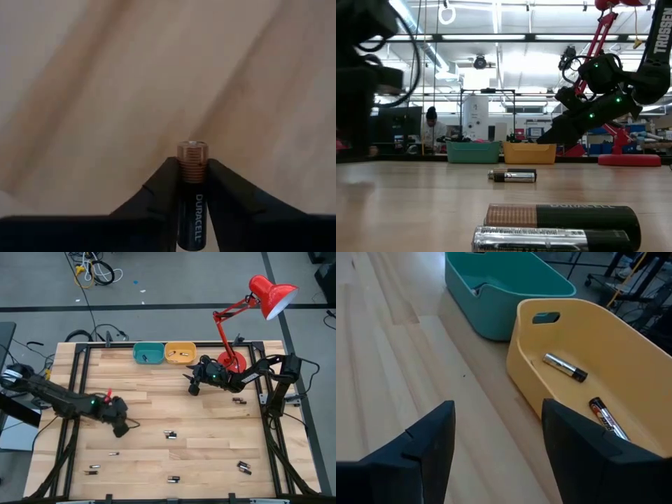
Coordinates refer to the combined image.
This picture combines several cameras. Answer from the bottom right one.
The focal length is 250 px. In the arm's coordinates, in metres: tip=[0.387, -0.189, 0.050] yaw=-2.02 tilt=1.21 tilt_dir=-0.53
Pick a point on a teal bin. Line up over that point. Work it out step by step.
Teal bin: at (504, 281)
Where the gripper would land: (466, 473)
Offset right in the image ≈ 0.042 m
Offset up in the image ≈ 0.263 m
Image right, in the arm's axes = (cos(yaw), sin(yaw)) = (cos(-2.02), sin(-2.02)) = (-0.434, -0.901)
Image up, in the arm's axes = (-sin(yaw), cos(yaw)) = (0.901, -0.434)
Move = offset right · image right + offset up · image up = 0.042 · (-0.434, -0.901) + 0.263 · (0.901, -0.434) = (0.219, -0.152) m
Target = tip + move = (0.387, -0.189) + (0.219, -0.152) = (0.606, -0.341) m
Distance to move = √(0.219² + (-0.152)²) = 0.267 m
Lined up before moving (within 0.02 m)? 0.267 ≥ 0.02, so no
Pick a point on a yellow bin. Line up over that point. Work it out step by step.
Yellow bin: at (590, 394)
Where the gripper would land: (466, 473)
Offset right in the image ≈ 0.110 m
Offset up in the image ≈ 0.081 m
Image right, in the arm's axes = (cos(yaw), sin(yaw)) = (cos(-2.02), sin(-2.02)) = (-0.434, -0.901)
Image up, in the arm's axes = (-sin(yaw), cos(yaw)) = (0.901, -0.434)
Move = offset right · image right + offset up · image up = 0.110 · (-0.434, -0.901) + 0.081 · (0.901, -0.434) = (0.025, -0.134) m
Target = tip + move = (0.387, -0.189) + (0.025, -0.134) = (0.412, -0.323) m
Distance to move = √(0.025² + (-0.134)²) = 0.136 m
Lined up before moving (within 0.02 m)? 0.136 ≥ 0.02, so no
